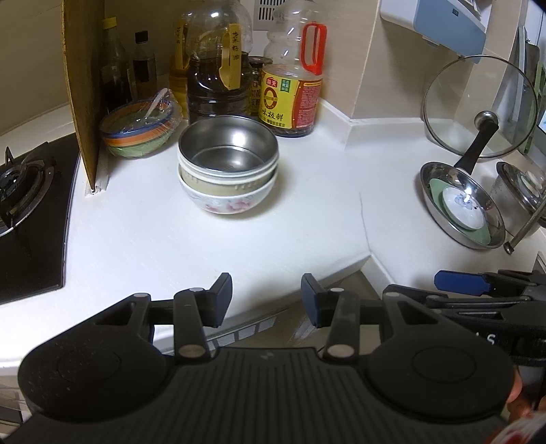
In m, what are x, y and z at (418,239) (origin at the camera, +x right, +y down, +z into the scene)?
(0.224, 0.036, 0.326)

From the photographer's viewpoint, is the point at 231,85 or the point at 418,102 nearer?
the point at 231,85

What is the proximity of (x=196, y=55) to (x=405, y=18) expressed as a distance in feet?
1.023

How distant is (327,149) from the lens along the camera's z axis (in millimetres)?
457

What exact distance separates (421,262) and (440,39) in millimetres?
356

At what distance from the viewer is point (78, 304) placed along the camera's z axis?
218 millimetres

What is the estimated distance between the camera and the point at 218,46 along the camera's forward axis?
295 mm

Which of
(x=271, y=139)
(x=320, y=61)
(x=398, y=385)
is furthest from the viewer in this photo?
(x=320, y=61)

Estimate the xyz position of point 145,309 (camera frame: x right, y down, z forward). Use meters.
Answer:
(-0.044, 0.034, 0.080)

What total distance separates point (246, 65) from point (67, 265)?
38.5cm

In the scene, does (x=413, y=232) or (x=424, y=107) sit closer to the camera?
(x=413, y=232)

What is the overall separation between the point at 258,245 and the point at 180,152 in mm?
137

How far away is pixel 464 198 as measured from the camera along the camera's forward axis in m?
0.380

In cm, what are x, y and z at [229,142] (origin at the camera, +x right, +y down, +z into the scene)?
(-5.0, -9.8, 33.2)

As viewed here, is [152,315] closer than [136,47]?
Yes

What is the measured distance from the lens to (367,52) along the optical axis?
335 millimetres

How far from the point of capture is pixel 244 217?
0.327m

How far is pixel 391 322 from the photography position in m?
0.070

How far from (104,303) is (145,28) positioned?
56.5cm

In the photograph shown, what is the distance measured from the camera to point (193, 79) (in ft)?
1.083

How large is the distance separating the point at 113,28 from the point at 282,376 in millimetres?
575

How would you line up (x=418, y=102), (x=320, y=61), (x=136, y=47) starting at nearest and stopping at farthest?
(x=320, y=61) → (x=136, y=47) → (x=418, y=102)

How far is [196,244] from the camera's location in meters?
0.292
